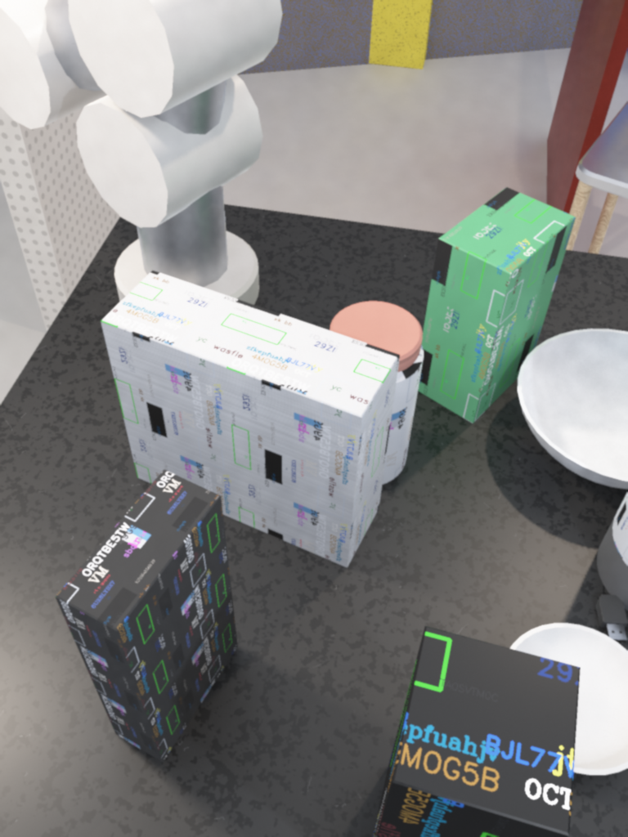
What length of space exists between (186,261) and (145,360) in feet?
0.735

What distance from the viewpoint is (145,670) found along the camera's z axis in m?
0.414

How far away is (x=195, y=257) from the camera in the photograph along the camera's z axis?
725mm

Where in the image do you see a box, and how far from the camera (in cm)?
[155, 612], 39.9 cm

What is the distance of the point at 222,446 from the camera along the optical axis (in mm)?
556

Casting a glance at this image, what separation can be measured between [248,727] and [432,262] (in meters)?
0.518

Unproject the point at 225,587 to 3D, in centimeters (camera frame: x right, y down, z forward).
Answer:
(-5.3, 10.1, 47.9)

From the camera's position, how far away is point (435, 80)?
2.834m

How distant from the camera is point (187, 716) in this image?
0.506 metres

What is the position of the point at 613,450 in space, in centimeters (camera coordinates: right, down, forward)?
(25.1, 2.7, 66.8)

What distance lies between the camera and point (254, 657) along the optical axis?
0.544 metres

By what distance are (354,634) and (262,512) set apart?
111mm

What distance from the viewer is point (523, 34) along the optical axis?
9.698ft

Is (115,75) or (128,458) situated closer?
(115,75)

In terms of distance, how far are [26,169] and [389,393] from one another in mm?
1310

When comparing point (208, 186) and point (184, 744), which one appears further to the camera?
point (208, 186)

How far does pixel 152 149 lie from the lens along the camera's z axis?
60.9 centimetres

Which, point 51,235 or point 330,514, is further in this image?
point 51,235
